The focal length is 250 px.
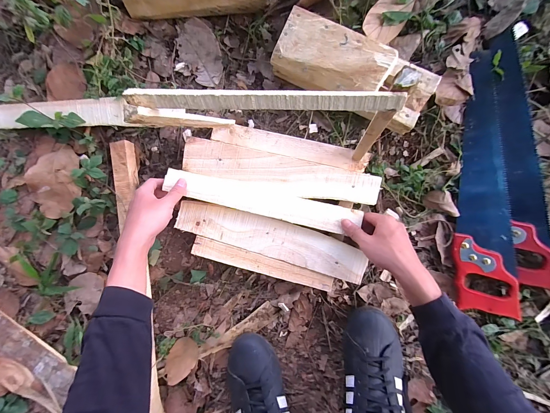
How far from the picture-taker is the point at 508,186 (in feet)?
1.416

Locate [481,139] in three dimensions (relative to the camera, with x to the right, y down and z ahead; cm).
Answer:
(36.7, -11.8, 44.8)

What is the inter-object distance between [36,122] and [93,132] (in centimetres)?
8.0

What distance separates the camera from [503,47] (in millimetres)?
434

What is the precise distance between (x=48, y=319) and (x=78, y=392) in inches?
12.73

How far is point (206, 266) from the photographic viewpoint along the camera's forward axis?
496mm

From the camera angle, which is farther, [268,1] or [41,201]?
[41,201]

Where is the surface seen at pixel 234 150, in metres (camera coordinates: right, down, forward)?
(-0.071, -0.099, 0.445)

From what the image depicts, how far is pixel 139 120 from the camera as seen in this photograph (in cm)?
24.5

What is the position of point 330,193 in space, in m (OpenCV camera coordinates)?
(0.098, -0.022, 0.441)

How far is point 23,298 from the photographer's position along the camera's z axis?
0.494 meters

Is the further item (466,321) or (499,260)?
(499,260)

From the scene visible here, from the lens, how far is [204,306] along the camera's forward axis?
488 mm

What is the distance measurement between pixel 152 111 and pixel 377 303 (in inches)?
18.46

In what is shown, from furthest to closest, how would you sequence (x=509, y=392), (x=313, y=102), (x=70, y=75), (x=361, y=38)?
(x=70, y=75), (x=361, y=38), (x=509, y=392), (x=313, y=102)

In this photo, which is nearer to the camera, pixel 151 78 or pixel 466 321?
pixel 466 321

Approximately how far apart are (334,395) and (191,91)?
0.554 metres

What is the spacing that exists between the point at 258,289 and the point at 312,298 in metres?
0.103

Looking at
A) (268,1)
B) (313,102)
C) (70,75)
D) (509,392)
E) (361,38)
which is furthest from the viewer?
(70,75)

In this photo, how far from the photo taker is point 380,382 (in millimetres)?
413

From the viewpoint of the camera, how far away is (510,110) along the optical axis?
0.429 meters

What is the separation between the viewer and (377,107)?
8.28 inches

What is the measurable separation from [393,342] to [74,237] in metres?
0.609
